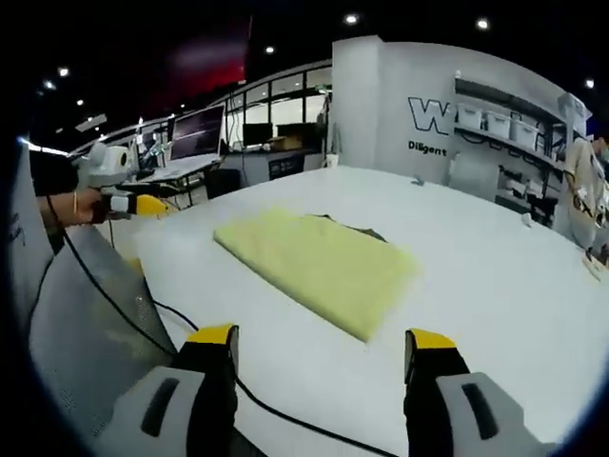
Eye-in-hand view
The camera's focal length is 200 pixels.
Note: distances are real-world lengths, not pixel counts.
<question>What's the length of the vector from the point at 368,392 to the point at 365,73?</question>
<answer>The vector from the point at 368,392 to the point at 365,73 has a length of 3.078m.</answer>
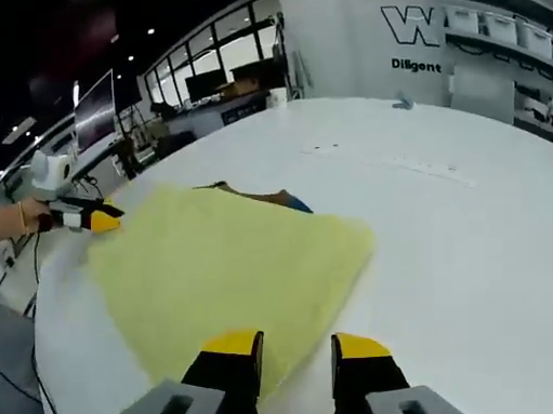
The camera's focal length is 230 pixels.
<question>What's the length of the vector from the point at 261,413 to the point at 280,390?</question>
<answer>The vector from the point at 261,413 to the point at 280,390 has a length of 0.019m.</answer>
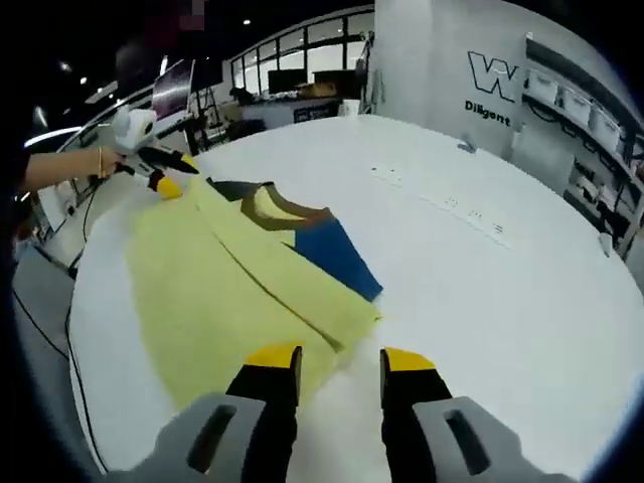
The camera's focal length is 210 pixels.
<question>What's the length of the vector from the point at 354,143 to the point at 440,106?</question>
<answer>The vector from the point at 354,143 to the point at 440,106 has a length of 2.204m.</answer>
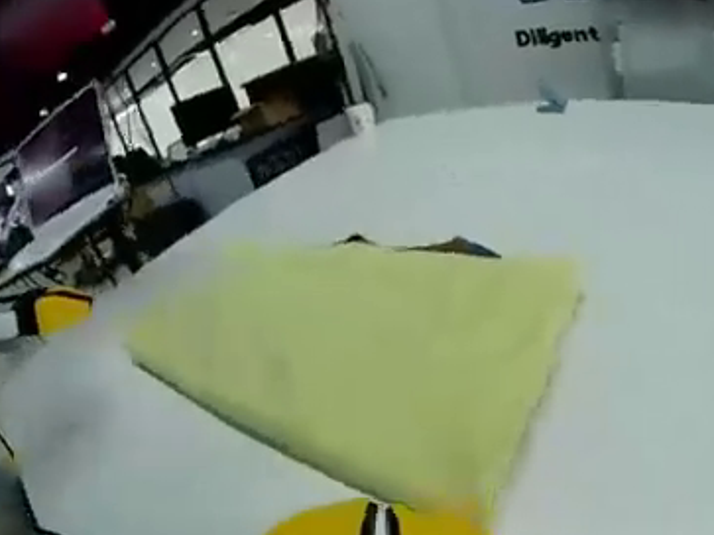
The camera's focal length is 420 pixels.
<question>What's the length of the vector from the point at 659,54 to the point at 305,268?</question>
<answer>The vector from the point at 659,54 to the point at 305,268 has a length of 1.739m.</answer>
